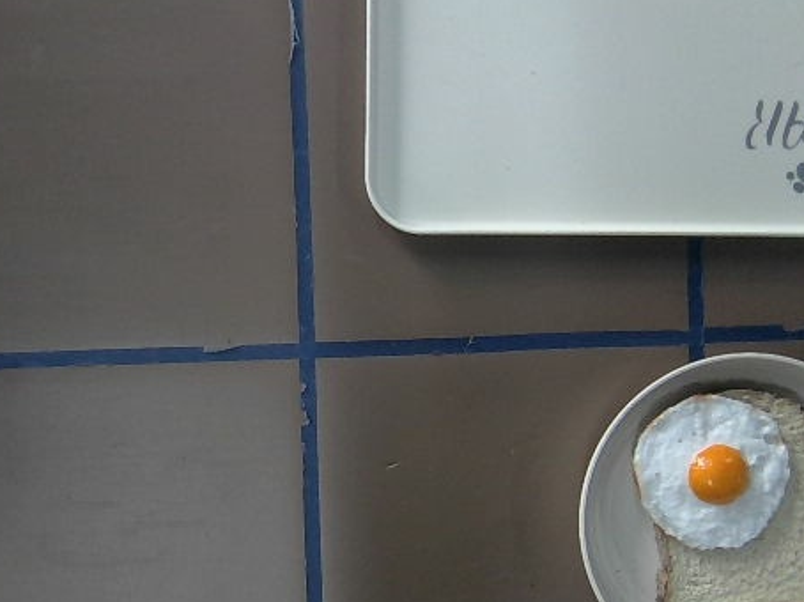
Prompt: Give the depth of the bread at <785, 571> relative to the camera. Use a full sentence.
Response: The bread at <785, 571> appears at a camera distance of 49.5 centimetres.

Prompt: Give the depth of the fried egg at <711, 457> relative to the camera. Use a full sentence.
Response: The fried egg at <711, 457> appears at a camera distance of 47.8 centimetres.

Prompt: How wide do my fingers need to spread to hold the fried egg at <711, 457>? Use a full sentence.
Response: A gripper closing on the fried egg at <711, 457> needs an opening of about 9.1 centimetres.

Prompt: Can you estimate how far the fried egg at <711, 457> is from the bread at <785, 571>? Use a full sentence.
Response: Between the bread at <785, 571> and the fried egg at <711, 457>, the distance is 9.0 centimetres.

